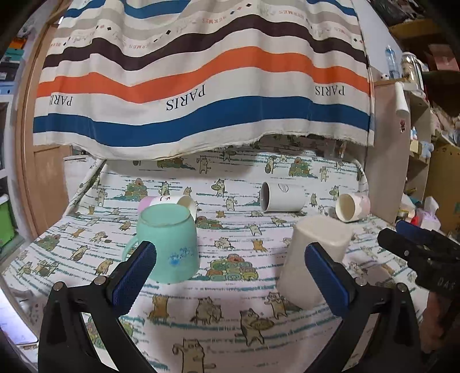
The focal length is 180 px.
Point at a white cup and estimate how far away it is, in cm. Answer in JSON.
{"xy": [277, 196], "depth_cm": 43.5}
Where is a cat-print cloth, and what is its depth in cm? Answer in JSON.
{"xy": [227, 319], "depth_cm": 16.4}
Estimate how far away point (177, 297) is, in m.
0.187
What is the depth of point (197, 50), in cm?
37.5
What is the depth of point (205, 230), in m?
0.359
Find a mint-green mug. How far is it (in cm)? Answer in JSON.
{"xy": [166, 225], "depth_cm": 19.5}
